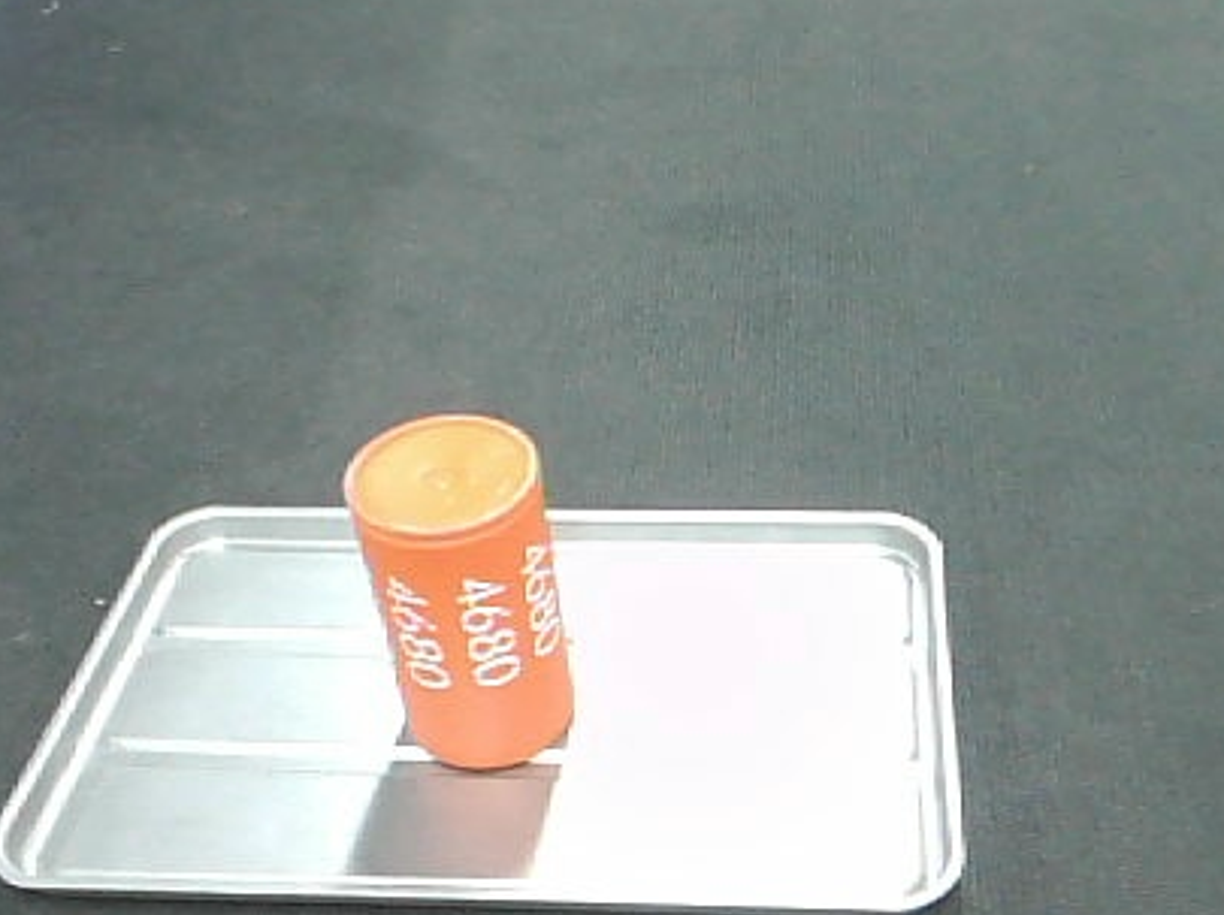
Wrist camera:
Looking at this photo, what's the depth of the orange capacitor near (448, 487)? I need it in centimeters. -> 34.6 centimeters.
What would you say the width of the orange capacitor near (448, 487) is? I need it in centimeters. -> 4.1 centimeters.
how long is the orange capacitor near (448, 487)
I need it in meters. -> 0.090 meters.
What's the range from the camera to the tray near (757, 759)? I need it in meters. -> 0.387 meters.
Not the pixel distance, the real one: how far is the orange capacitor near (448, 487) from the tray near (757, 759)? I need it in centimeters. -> 10.8 centimeters.
